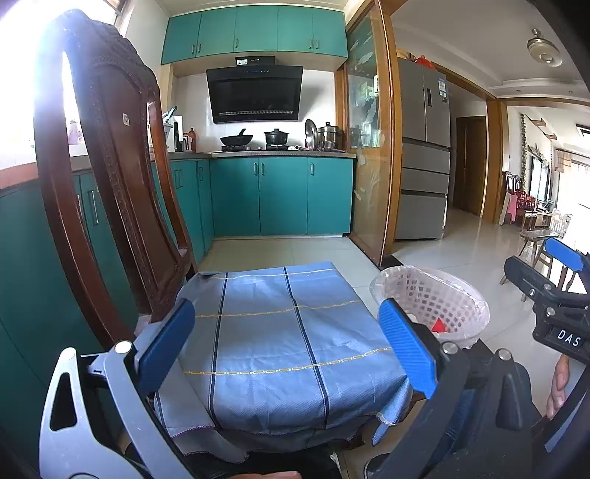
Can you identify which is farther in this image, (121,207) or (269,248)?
(269,248)

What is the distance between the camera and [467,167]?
135.20 inches

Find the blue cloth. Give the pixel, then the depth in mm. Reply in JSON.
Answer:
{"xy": [280, 331], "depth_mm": 406}

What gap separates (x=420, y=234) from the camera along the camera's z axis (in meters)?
2.07

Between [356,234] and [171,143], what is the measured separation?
169.9 centimetres

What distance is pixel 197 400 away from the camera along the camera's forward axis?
24.3 centimetres

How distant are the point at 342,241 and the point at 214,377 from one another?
1.90 m

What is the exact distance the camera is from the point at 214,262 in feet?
5.40

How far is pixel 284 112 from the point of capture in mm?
2115

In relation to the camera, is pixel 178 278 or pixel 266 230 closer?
pixel 178 278

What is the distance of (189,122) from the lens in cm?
211.2

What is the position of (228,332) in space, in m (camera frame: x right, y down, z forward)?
(-0.111, 0.185, 0.402)

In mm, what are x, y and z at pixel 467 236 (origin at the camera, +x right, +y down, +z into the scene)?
(2384, -10, 2268)

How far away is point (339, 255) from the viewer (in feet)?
5.88

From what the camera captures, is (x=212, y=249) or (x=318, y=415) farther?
(x=212, y=249)

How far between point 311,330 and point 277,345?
72mm

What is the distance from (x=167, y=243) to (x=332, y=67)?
8.292ft

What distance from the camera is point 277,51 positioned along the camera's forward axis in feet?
5.21
